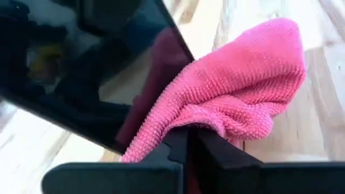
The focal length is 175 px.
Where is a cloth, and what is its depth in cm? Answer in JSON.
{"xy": [216, 126], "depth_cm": 8.9}
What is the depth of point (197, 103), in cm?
10.4
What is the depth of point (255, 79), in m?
0.105
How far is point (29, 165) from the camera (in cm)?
20.8
